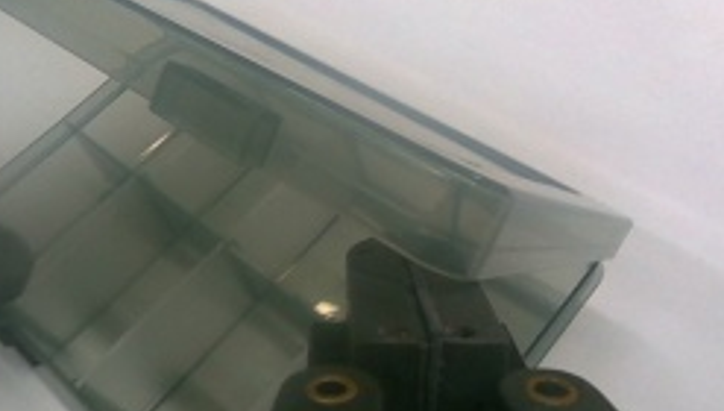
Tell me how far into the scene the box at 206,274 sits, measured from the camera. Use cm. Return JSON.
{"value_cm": 20.3}
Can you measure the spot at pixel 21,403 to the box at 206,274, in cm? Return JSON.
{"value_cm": 9.4}
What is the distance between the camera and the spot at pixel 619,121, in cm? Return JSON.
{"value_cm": 26.6}
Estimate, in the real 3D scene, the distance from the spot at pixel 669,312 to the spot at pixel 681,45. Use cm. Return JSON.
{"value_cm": 12.9}
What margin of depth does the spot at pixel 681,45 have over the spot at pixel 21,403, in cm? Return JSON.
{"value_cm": 5.9}
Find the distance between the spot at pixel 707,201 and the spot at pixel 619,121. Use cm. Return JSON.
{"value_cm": 4.7}
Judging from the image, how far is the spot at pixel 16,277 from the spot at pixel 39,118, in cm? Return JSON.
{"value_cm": 13.5}
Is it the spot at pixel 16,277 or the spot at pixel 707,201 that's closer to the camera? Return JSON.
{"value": "spot at pixel 16,277"}
